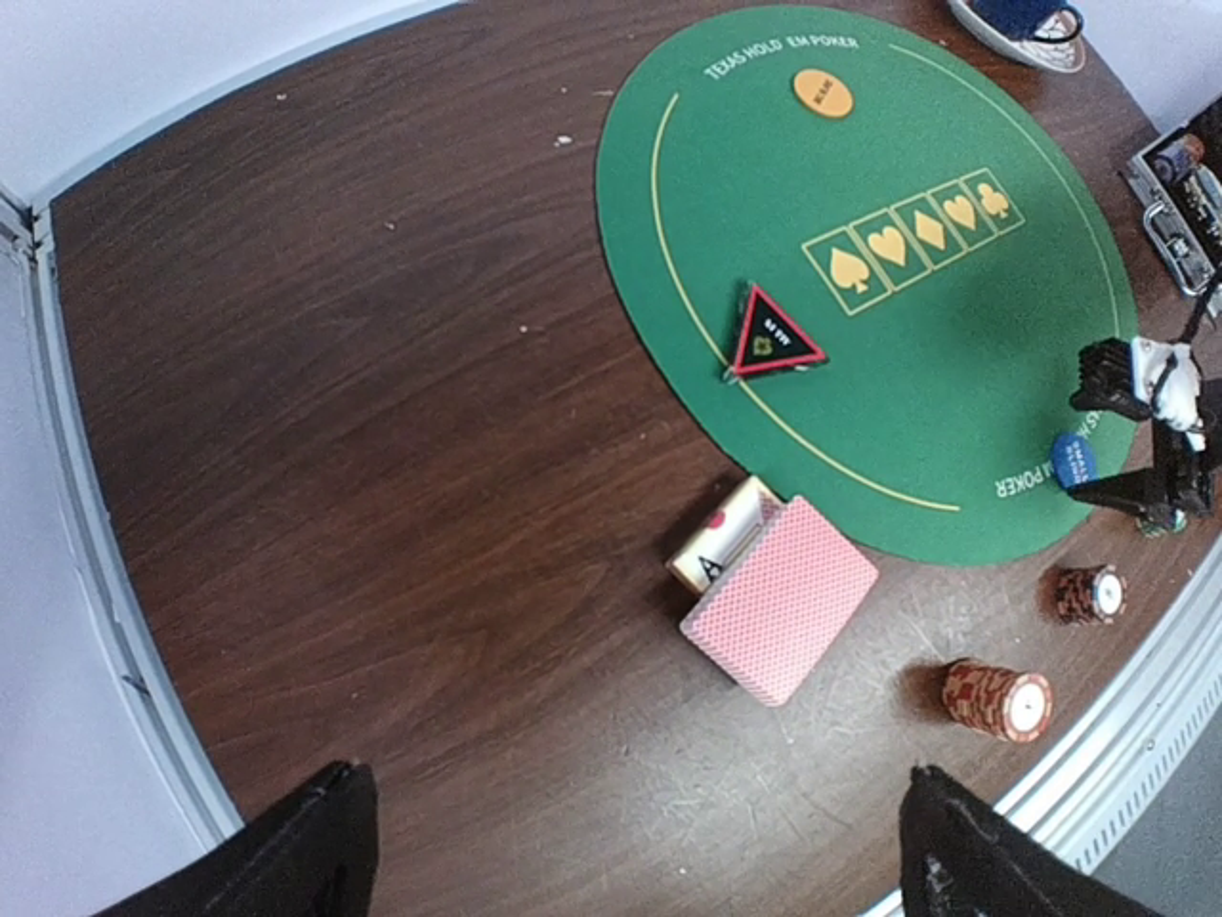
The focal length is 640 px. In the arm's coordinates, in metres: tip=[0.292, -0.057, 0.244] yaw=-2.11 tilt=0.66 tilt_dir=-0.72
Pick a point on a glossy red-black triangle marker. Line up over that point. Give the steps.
Glossy red-black triangle marker: at (774, 344)
Where the gripper would land: (572, 678)
Gap right in the image ≈ 0.112 m
Gap up in the image ≈ 0.187 m
Image right, in the arm's axes = (cos(yaw), sin(yaw)) = (cos(-2.11), sin(-2.11)) = (-0.513, -0.858)
Image up, in the arm's axes = (-sin(yaw), cos(yaw)) = (0.858, -0.513)
Move = gap right × image right + gap up × image up = 0.112 × (-0.513, -0.858) + 0.187 × (0.858, -0.513) = (0.103, -0.192) m
Goal = tip + move = (0.292, -0.057) + (0.103, -0.192) = (0.395, -0.249) m
Distance to move = √(0.103² + (-0.192)²) = 0.218 m
Lined up before the move (within 0.02 m)? 0.218 ≥ 0.02, so no
